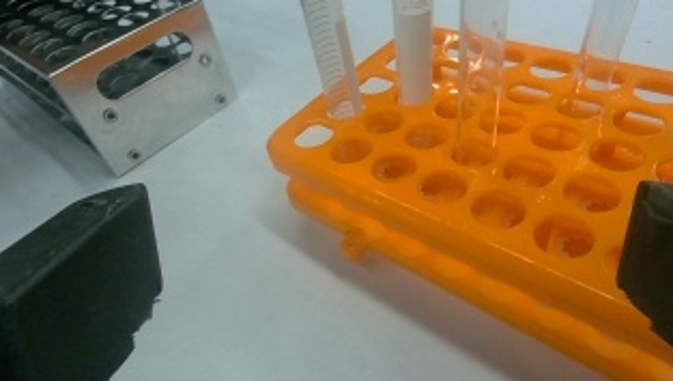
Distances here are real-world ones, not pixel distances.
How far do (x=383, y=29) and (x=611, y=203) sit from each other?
0.267 m

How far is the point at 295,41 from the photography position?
391 mm

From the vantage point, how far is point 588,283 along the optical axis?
0.130 m

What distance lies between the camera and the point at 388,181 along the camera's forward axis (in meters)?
0.190

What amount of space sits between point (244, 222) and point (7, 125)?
0.862 ft

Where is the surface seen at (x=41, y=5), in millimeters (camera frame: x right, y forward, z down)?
(-211, 344, -132)

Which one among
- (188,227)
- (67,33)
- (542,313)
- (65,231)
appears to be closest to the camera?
(65,231)

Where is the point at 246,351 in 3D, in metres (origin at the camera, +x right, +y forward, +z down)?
(-0.037, 0.194, 0.067)

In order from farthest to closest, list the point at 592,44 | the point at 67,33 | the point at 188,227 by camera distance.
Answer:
the point at 67,33 > the point at 188,227 > the point at 592,44

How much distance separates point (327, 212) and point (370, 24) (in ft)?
0.764

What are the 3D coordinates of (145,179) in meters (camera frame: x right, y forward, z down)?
(-0.119, 0.295, -0.007)

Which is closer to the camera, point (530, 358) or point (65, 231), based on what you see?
point (65, 231)

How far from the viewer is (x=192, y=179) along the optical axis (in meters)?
0.286

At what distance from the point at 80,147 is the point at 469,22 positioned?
11.53 inches

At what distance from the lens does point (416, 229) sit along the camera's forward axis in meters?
0.167

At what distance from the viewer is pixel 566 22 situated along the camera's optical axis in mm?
328

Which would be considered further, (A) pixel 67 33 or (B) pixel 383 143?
(A) pixel 67 33

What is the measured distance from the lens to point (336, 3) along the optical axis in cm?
18.8

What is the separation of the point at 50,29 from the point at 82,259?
0.297 m

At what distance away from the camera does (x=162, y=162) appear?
30.6 centimetres

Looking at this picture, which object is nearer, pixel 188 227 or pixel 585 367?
pixel 585 367

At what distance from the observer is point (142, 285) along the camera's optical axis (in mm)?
82

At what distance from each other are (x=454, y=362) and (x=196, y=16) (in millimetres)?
253
